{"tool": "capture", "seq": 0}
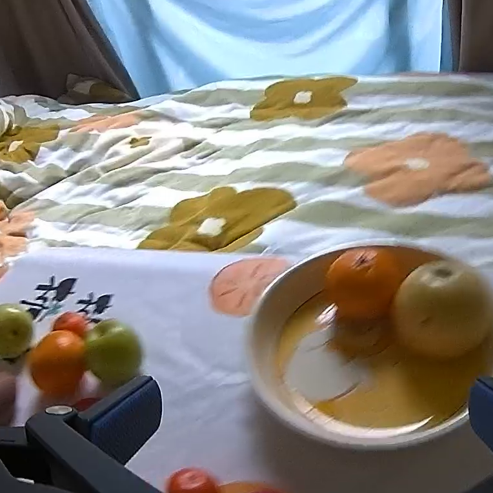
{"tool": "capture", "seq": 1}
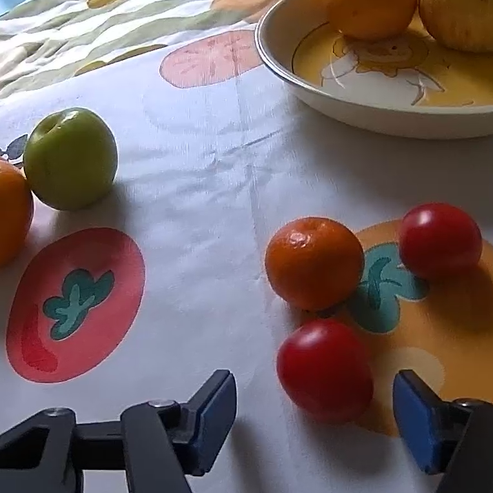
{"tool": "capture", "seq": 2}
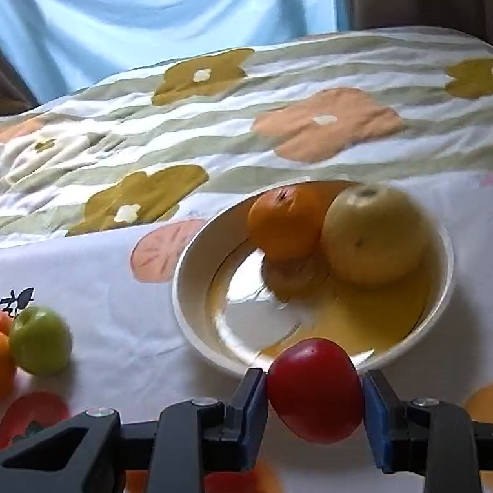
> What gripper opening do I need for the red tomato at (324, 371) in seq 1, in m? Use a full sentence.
Measured across, the red tomato at (324, 371) in seq 1 comes to 0.030 m.
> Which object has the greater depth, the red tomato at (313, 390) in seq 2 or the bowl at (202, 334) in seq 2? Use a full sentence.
From the camera's viewpoint, the farther of the red tomato at (313, 390) in seq 2 and the bowl at (202, 334) in seq 2 is the bowl.
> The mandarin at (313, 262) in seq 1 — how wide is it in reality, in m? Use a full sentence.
Edge to edge, the mandarin at (313, 262) in seq 1 spans 0.036 m.
